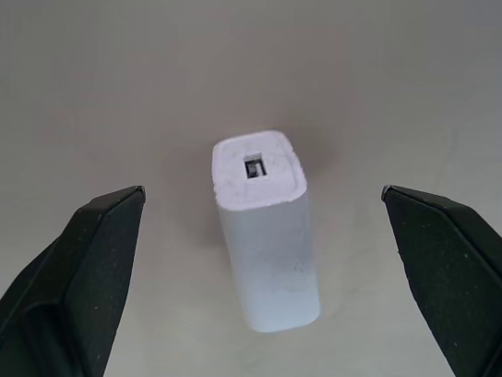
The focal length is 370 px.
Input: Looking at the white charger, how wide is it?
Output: 2.3 cm
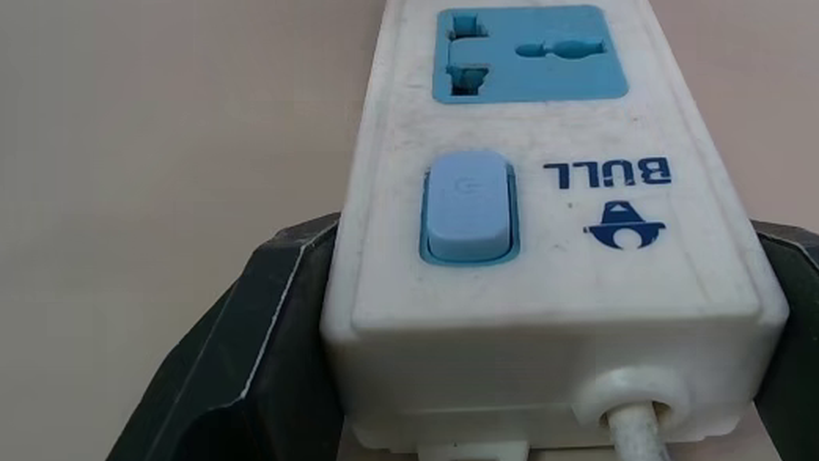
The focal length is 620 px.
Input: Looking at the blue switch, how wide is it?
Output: 1.1 cm
